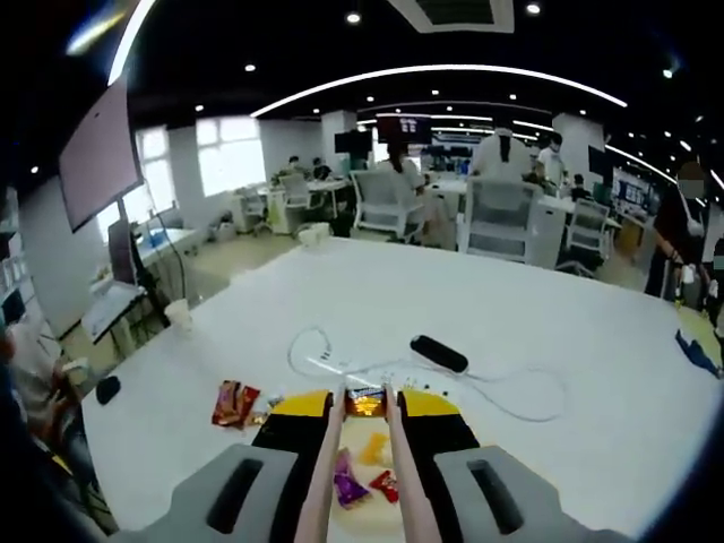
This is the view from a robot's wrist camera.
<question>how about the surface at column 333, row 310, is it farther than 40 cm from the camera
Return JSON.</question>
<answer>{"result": true}</answer>
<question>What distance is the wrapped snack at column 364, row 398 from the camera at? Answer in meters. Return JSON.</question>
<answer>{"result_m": 0.11}</answer>
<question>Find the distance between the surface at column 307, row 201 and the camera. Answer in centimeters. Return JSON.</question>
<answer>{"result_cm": 334}</answer>
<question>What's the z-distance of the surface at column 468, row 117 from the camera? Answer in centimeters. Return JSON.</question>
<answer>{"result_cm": 446}</answer>
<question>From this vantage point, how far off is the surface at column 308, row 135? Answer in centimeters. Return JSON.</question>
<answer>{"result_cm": 546}</answer>
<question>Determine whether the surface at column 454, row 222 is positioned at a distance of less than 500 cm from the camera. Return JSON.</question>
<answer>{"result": true}</answer>
